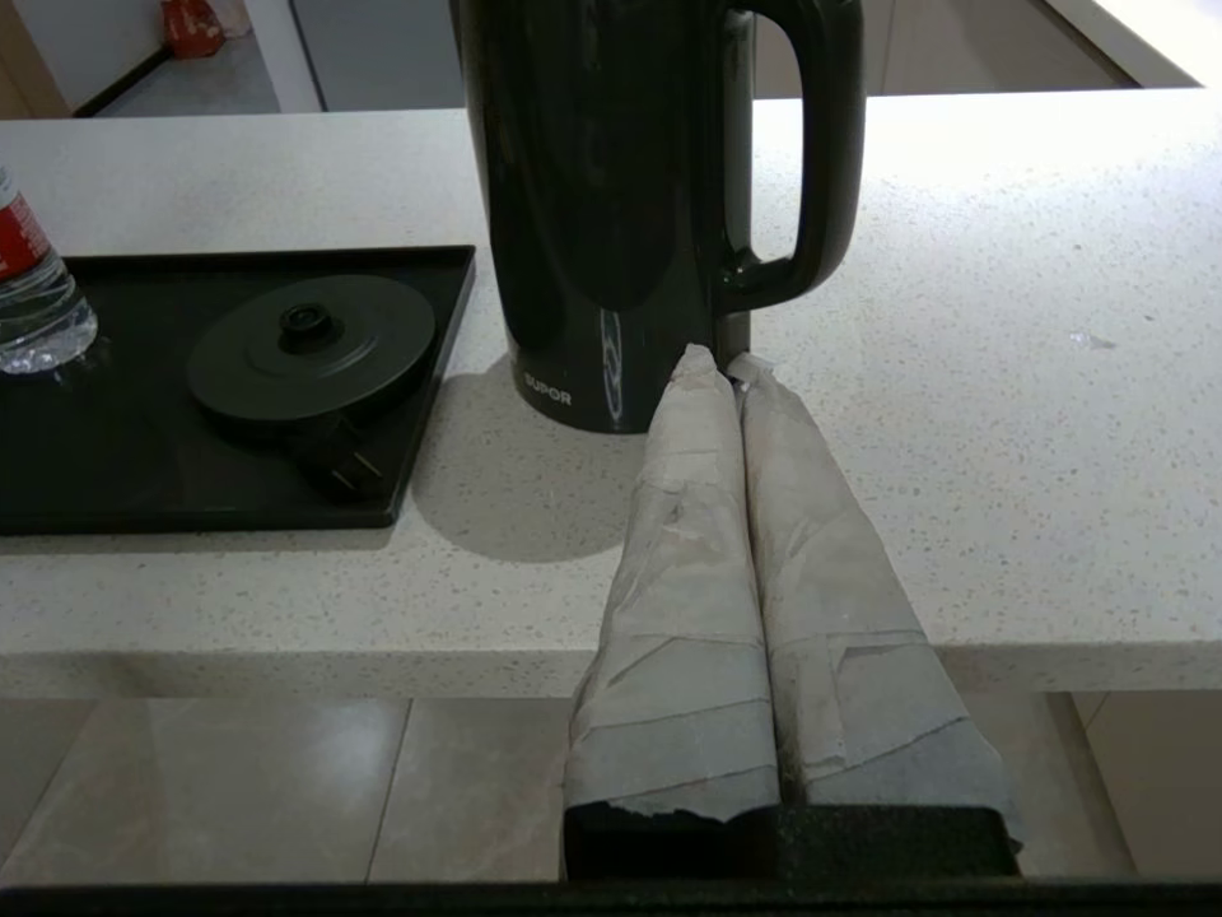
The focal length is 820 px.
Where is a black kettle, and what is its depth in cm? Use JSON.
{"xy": [609, 80], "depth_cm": 31.2}
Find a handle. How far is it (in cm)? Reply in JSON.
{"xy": [830, 129], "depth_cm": 30.3}
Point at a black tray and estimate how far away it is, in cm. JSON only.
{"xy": [94, 454], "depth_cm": 43.0}
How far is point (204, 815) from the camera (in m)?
1.16
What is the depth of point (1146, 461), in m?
0.40
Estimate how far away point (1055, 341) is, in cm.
47.2
